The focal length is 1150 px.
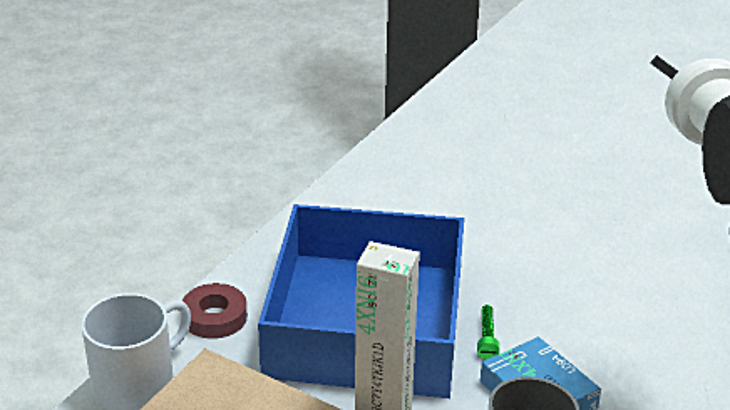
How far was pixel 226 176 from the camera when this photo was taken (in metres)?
2.605

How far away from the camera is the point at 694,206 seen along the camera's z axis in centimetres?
142.1

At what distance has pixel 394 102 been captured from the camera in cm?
241.9

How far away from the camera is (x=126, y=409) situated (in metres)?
1.106

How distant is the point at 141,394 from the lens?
1.100 m

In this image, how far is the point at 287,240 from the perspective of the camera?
48.46 inches

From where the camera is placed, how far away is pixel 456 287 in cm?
117.1

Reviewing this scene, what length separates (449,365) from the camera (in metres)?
1.116
